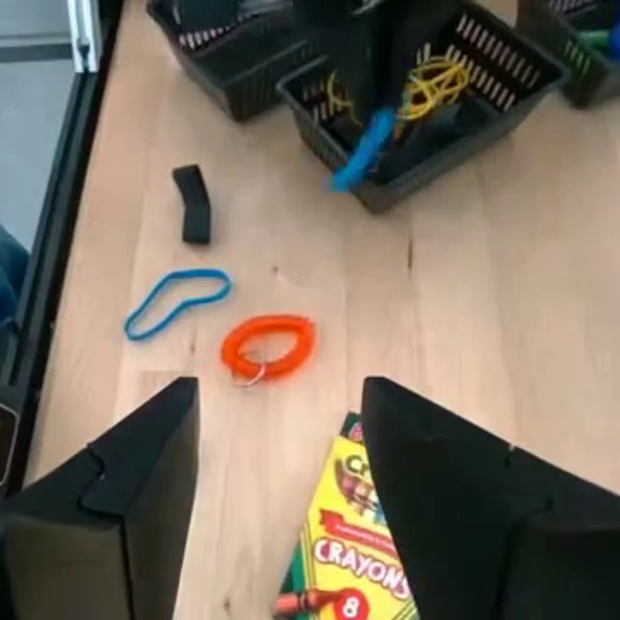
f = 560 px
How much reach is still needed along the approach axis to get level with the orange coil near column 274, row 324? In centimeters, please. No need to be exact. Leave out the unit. 23
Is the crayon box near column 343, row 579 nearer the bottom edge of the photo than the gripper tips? yes
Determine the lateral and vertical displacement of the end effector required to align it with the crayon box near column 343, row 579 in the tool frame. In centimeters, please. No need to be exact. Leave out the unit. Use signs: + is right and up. 4, -17
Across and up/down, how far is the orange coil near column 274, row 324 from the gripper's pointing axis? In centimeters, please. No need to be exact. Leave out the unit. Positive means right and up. 1, -8
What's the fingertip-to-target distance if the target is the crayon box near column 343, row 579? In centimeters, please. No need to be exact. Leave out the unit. 21
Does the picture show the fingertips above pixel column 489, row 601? yes
